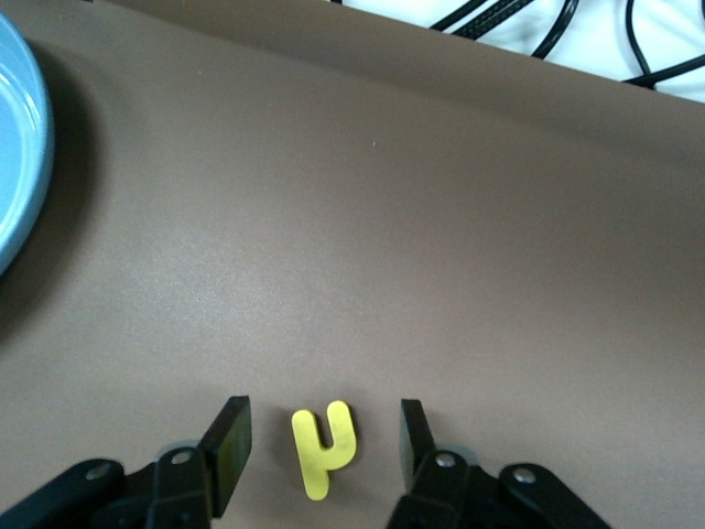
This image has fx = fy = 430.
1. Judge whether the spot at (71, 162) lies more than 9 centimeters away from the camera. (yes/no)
yes
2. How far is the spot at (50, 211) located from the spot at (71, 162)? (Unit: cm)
2.6
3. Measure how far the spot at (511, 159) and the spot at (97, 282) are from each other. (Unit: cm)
20.3
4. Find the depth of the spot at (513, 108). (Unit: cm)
21.2
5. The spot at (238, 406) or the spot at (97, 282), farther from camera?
spot at (97, 282)
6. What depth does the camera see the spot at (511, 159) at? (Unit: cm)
20.6
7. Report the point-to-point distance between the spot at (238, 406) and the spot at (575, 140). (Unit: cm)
19.5
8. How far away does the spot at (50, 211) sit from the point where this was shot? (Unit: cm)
20.3
